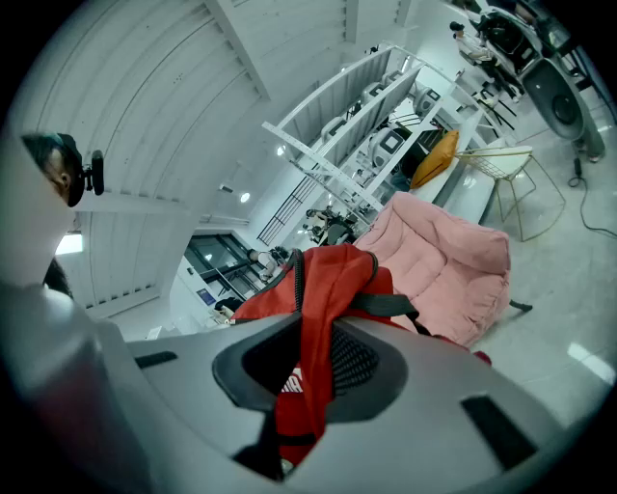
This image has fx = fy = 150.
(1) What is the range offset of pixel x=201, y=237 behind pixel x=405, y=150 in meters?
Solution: My estimate is 3.94 m.
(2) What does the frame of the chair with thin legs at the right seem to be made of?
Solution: It seems to be made of thin metal wire or rods.
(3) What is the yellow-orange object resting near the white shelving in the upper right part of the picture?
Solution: It looks like a cushion.
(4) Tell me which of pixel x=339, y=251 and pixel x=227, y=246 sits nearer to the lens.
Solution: Pixel x=339, y=251 sits closer.
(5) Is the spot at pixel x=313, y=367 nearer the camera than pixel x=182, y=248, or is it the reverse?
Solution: Pretty sure it's the spot at pixel x=313, y=367.
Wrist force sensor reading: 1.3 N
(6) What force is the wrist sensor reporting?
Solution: The wrist sensor is reporting 1.3 N.
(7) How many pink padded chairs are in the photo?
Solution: Just one.
